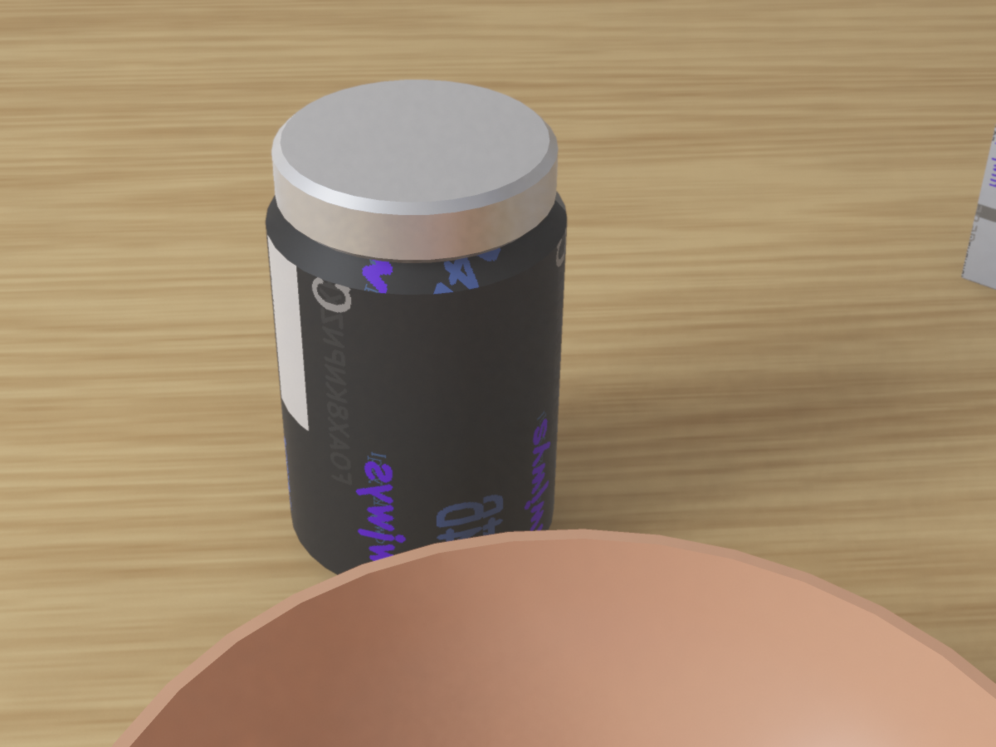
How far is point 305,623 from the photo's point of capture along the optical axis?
30.2cm

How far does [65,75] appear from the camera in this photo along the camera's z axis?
2.084 feet

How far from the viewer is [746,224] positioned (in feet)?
1.773

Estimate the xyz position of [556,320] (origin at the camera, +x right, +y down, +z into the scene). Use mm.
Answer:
(14, -12, 356)

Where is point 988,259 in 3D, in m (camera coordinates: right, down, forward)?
(0.164, -0.038, 0.502)

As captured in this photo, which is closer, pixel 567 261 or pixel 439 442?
pixel 439 442

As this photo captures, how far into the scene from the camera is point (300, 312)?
1.115ft

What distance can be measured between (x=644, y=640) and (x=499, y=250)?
0.296 ft

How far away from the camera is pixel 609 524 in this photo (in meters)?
0.407

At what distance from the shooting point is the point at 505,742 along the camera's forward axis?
1.049 feet

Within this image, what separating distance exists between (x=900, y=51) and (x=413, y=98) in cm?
37.6

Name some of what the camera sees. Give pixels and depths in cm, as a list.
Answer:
- jar (417,317): 32.7 cm

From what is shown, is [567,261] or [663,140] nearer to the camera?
[567,261]

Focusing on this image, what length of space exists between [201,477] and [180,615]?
5.4 centimetres

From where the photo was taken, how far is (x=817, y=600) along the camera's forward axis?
30.7 centimetres

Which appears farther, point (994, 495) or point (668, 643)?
point (994, 495)

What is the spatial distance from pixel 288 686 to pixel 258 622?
16 mm

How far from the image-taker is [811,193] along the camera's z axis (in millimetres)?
560
